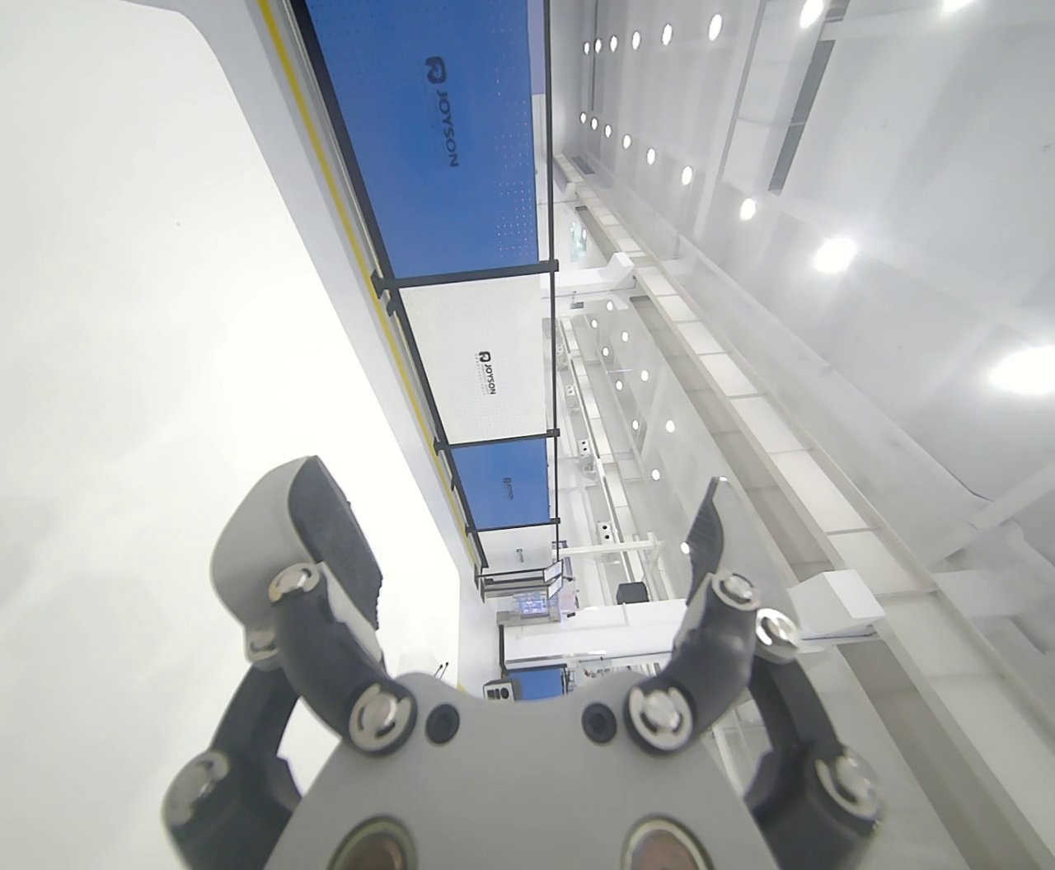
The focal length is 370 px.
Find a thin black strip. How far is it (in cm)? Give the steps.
Position in the image: (550, 264)
Edge pixels: (382, 285), (559, 264)
Apparent size = √((559 - 382)² + (285 - 264)²) = 178 px
Real size ≈ 99.5 cm
Depth = focal length · real size / apparent size = 370 · 99.5 / 178 = 206.8 cm
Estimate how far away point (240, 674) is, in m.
0.261
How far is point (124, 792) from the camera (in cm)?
17.2
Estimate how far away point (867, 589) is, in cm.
251.4
